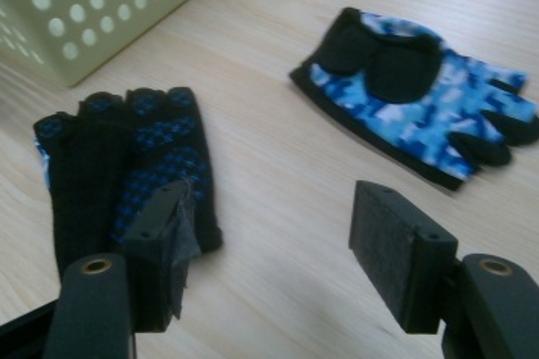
In the real world, the longest dimension of the blue camouflage glove @ (425, 101) is about eleven centimetres.
The depth of the blue camouflage glove @ (425, 101) is seventeen centimetres.
The real-world distance between the blue camouflage glove @ (425, 101) and the basket @ (61, 34) is approximately twenty centimetres.
